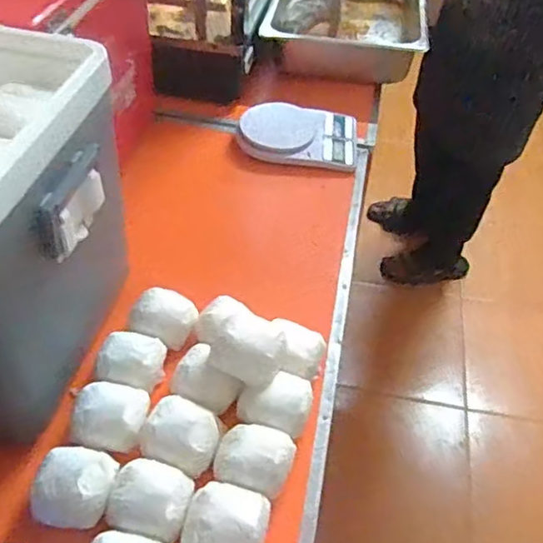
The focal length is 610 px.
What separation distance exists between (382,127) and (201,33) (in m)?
1.137

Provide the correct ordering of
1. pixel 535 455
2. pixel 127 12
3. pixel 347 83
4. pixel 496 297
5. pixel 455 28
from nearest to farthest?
1. pixel 127 12
2. pixel 347 83
3. pixel 535 455
4. pixel 455 28
5. pixel 496 297

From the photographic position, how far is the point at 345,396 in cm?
165.1

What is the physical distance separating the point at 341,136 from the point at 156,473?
0.686 meters

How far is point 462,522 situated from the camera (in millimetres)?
1519

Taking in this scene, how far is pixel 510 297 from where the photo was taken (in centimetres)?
196.0

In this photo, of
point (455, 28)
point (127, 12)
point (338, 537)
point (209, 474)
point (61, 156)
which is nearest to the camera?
point (61, 156)

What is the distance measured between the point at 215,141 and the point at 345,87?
1.042ft

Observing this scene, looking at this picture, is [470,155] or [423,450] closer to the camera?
[423,450]

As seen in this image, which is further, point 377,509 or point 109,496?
point 377,509

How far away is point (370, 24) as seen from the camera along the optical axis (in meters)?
1.455

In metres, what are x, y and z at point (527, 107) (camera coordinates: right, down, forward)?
(0.761, -0.489, 1.769)

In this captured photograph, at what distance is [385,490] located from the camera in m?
1.532

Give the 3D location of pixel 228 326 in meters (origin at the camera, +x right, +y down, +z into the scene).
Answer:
(-0.050, 0.063, 0.720)

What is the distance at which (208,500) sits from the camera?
0.624 metres

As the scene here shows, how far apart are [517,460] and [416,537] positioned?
34.4 cm

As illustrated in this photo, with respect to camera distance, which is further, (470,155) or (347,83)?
(470,155)

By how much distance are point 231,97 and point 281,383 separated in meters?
0.709

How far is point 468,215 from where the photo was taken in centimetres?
197.2

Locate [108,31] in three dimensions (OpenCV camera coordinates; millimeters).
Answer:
(-231, -343, 850)

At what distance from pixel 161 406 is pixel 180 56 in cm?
75.3

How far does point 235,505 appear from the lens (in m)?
0.625

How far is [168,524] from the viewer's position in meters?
0.623
